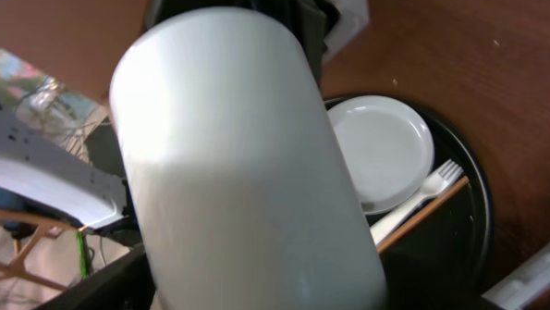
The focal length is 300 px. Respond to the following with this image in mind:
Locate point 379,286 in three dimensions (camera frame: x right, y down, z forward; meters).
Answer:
(0.028, 0.035, 0.080)

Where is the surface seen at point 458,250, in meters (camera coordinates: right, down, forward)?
(0.224, 0.117, 0.370)

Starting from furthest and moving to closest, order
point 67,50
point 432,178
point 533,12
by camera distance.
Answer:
point 67,50 → point 533,12 → point 432,178

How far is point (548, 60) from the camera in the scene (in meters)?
0.411

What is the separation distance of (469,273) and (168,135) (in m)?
0.398

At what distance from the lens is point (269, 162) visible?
0.076m

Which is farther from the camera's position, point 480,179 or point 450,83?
point 450,83

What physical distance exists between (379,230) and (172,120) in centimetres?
38.9

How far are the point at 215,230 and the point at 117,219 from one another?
1.328 ft

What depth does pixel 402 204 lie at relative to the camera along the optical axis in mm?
410

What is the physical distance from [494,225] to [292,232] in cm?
38.8

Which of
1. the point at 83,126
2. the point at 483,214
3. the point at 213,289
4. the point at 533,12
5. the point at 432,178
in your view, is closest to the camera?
the point at 213,289

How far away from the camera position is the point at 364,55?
0.542 meters

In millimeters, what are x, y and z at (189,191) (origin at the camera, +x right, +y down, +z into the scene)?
(-21, 9, 74)

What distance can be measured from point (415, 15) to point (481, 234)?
38.0cm

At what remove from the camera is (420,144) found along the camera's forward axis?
0.429m

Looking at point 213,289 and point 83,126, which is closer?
point 213,289

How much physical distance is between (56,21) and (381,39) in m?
0.720

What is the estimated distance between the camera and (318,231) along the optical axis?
0.247 ft

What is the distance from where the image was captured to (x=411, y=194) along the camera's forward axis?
0.410 meters

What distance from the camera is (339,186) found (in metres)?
0.084

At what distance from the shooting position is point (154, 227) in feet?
0.254

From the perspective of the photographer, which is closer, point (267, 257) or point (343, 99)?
point (267, 257)
